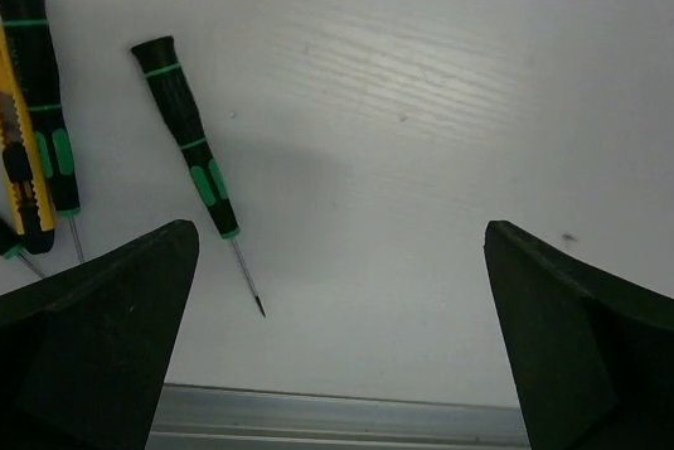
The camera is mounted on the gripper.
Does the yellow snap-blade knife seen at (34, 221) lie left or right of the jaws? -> left
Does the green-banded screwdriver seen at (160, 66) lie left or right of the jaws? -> left
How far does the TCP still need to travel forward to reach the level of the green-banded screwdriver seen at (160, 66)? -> 88 millimetres
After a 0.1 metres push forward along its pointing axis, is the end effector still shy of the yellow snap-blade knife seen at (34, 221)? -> no
